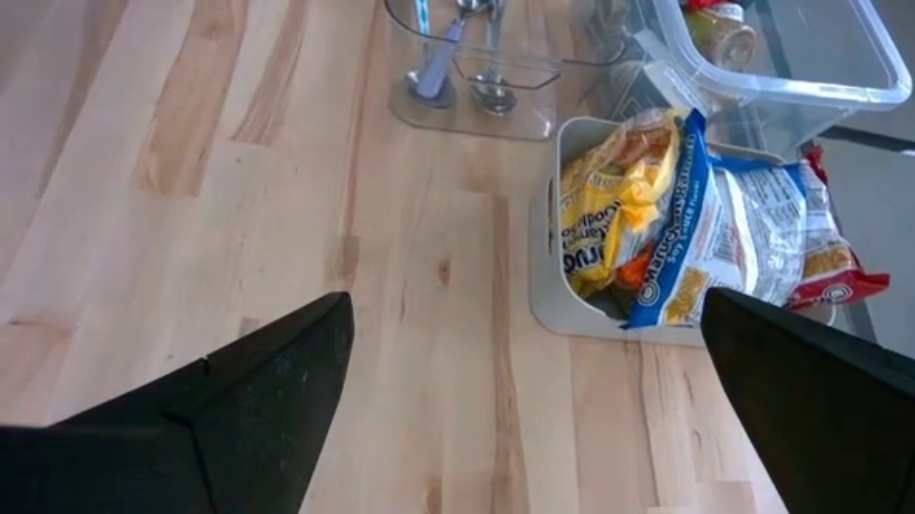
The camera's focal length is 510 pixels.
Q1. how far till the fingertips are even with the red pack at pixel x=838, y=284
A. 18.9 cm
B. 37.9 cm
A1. A

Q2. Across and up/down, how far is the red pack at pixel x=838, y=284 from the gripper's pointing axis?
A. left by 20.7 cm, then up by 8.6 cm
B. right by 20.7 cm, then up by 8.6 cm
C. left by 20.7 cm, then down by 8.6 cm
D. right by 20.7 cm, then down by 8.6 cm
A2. D

